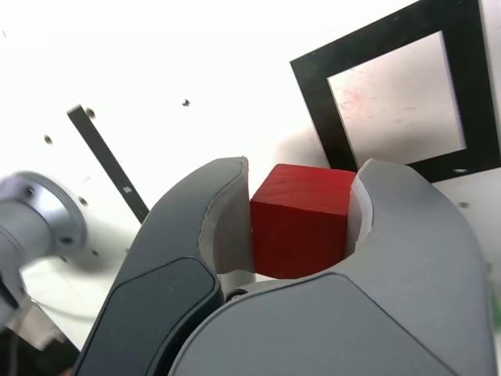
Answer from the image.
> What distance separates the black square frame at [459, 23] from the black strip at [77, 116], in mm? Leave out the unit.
275
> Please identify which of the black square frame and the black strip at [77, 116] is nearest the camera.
black square frame
